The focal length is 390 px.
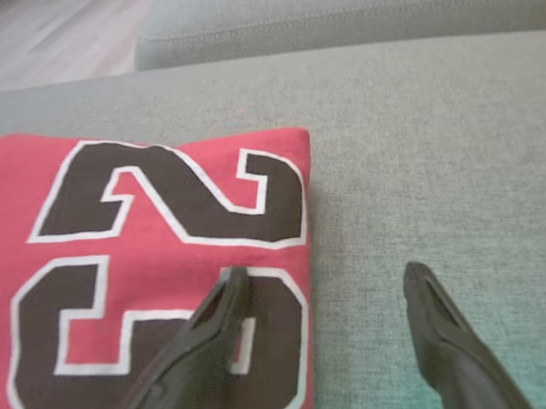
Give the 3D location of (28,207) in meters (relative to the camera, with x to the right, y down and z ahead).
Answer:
(-0.076, 0.001, 0.129)

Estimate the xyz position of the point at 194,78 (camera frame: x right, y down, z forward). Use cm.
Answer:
(-5.4, -8.8, 28.9)

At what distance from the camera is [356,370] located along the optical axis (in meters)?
0.108

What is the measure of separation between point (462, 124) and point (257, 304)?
0.462 feet

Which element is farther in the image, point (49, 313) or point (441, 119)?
point (441, 119)

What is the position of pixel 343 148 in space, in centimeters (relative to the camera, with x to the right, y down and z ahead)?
(3.4, -2.6, 18.4)

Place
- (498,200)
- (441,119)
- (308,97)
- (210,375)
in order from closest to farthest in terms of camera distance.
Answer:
(210,375)
(498,200)
(441,119)
(308,97)

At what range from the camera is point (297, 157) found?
140 millimetres

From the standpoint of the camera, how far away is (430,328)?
77 mm

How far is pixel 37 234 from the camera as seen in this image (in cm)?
12.1

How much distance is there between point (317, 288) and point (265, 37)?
15.46 inches

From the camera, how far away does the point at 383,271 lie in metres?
0.130

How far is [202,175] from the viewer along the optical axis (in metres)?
0.127

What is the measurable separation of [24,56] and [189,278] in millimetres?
1853

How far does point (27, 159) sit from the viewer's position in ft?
0.466

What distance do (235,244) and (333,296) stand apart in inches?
1.59

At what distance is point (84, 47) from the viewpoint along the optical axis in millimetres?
1550

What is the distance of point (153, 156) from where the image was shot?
0.437 ft

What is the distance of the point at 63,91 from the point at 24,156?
0.677 feet

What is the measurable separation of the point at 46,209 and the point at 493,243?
0.148m

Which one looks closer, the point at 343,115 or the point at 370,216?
the point at 370,216

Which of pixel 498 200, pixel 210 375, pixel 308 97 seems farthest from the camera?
pixel 308 97
